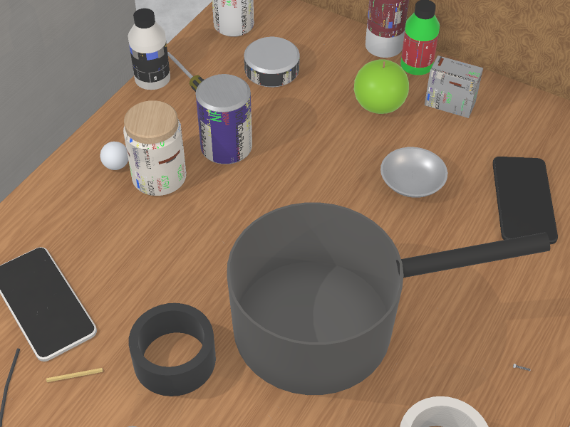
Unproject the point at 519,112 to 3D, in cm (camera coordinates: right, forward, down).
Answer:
(35.0, 137.6, -15.1)

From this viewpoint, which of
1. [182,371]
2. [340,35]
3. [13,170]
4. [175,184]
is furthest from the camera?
[13,170]

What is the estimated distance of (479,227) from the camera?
1.233 meters

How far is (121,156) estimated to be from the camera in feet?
4.171

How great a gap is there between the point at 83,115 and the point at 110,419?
897 millimetres

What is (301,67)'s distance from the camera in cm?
143.7

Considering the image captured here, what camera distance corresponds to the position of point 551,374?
3.576 feet

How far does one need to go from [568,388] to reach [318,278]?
1.072 feet

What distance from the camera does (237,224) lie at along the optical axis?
1.234 meters

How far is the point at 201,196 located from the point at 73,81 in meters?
0.596

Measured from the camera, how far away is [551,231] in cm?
121.9

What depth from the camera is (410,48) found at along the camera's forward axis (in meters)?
1.394

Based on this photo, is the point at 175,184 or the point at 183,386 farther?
the point at 175,184

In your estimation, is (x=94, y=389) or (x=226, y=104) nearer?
(x=94, y=389)

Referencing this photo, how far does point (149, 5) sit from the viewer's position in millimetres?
2916

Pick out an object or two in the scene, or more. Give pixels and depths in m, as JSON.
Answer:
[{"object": "phone", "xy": [44, 304], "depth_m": 1.140}]

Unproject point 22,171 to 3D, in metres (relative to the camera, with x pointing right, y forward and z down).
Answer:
(-0.487, 1.711, -0.079)

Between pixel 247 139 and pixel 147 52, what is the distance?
20.7cm
